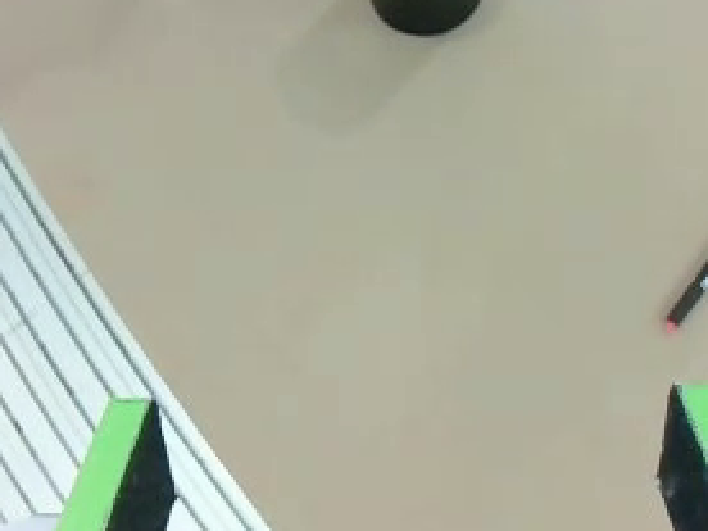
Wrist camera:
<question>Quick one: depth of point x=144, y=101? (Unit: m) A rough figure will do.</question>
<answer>about 0.67 m</answer>
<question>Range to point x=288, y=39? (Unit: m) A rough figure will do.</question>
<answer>about 0.66 m</answer>
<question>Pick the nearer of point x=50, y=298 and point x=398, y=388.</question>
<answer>point x=398, y=388</answer>
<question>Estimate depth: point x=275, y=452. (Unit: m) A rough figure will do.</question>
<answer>about 0.60 m</answer>
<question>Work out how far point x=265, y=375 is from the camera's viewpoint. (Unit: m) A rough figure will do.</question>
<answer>about 0.61 m</answer>
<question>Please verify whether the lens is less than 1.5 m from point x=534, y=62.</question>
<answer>yes</answer>
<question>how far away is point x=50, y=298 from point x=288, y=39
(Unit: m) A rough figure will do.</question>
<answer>about 0.33 m</answer>
